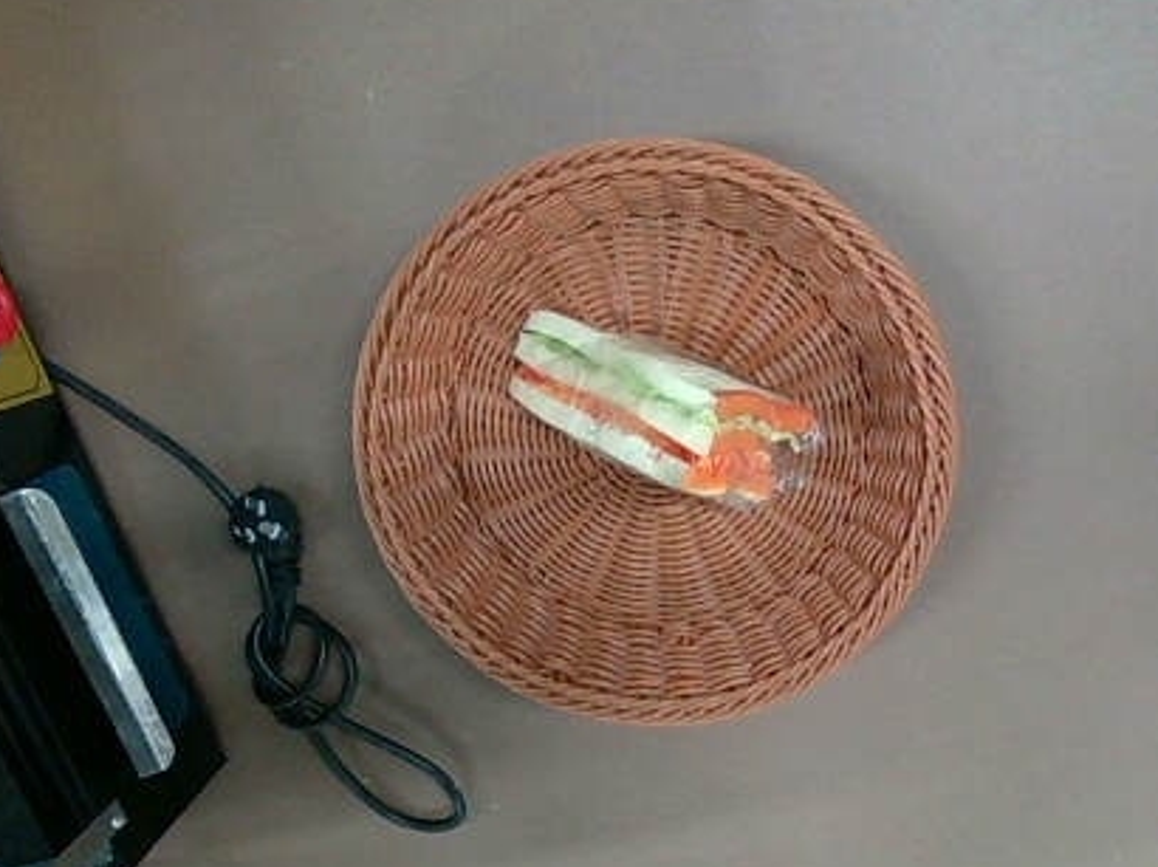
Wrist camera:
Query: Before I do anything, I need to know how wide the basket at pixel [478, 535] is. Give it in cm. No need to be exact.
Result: I'd put it at 29cm.
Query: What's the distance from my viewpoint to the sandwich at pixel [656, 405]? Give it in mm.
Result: Roughly 477mm from the viewpoint.
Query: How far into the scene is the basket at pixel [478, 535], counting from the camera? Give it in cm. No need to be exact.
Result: Estimated at 59cm.
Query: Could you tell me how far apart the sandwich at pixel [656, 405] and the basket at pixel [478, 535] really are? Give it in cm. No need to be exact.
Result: My estimate is 16cm.
